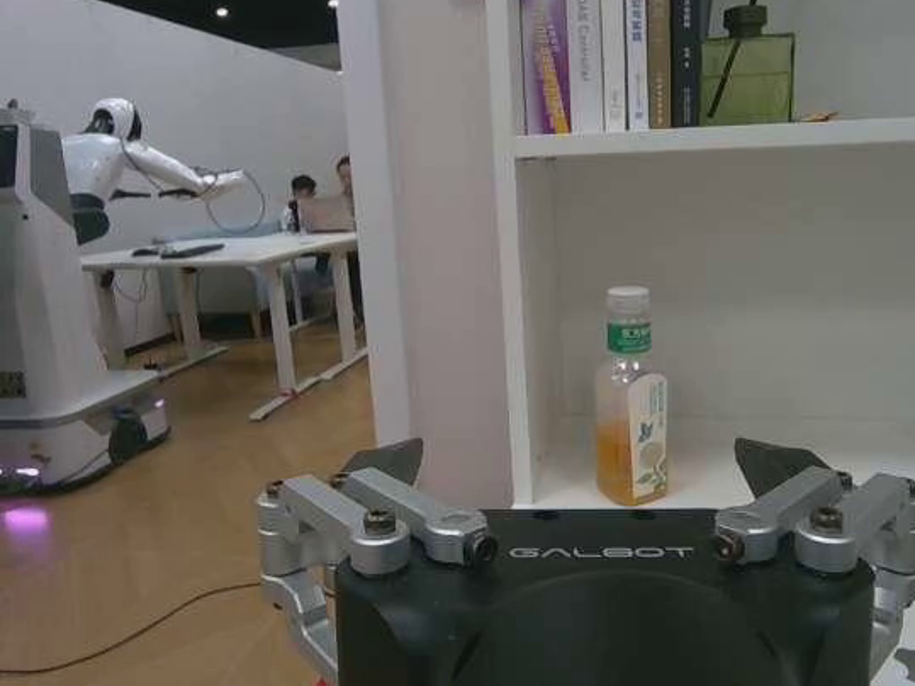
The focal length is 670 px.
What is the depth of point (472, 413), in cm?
90.1
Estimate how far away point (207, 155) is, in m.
4.804
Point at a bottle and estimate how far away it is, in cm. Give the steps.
Pixel: (632, 394)
Endpoints: (596, 395), (666, 395)
Size in the image = 666 - 596 = 70 px
True size ≈ 6.5 cm
Depth = focal length × true size / size in the image = 670 × 6.5 / 70 = 62.2 cm
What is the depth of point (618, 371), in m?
0.618
